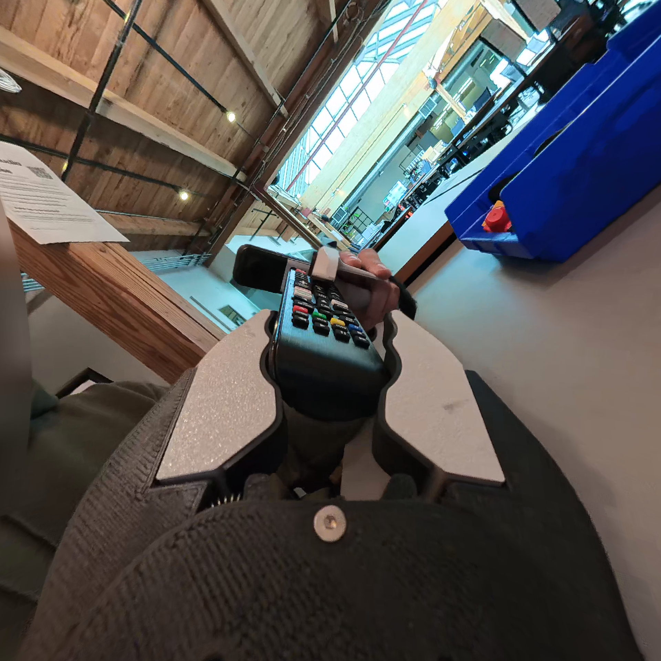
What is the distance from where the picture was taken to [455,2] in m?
4.607

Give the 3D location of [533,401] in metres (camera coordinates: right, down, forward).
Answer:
(0.148, 0.052, 0.202)

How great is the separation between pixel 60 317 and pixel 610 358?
4050mm

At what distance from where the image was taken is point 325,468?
15.03 inches

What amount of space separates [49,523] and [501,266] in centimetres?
57.6

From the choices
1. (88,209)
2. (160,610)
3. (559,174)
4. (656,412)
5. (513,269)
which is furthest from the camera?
(88,209)

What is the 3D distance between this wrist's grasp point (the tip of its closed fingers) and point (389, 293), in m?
0.144

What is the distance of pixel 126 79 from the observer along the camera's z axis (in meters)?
2.534

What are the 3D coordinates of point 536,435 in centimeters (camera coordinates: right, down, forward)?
(13.5, 6.9, 18.2)

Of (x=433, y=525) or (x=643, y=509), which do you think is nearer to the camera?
(x=433, y=525)

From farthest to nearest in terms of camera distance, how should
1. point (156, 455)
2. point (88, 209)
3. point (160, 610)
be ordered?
point (88, 209) → point (156, 455) → point (160, 610)

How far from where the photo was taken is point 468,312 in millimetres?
373

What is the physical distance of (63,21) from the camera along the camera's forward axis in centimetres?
195.4

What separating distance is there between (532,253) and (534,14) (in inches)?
120.97

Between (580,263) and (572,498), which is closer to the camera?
(572,498)

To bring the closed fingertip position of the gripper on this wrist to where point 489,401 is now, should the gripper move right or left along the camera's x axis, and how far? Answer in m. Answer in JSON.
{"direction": "right", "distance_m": 0.046}

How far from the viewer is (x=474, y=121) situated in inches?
138.72

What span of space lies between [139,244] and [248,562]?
5.275 meters

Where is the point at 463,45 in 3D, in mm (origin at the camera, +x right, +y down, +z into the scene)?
(2300, -4906, 4782)

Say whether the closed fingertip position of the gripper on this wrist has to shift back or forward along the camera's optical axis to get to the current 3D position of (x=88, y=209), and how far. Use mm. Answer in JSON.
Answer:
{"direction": "forward", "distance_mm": 773}

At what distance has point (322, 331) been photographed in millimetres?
114

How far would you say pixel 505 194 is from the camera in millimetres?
262

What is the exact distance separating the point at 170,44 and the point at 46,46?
42.00 inches

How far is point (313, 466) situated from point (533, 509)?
0.365 m

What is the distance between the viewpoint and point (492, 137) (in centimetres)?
324.9

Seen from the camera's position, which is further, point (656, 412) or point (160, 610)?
point (656, 412)

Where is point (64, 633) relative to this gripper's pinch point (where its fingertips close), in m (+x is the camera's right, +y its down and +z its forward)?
(-0.040, 0.053, -0.103)
